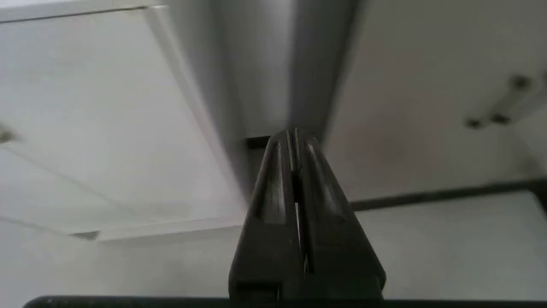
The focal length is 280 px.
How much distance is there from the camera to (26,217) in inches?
28.36

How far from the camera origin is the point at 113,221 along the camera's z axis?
2.643ft
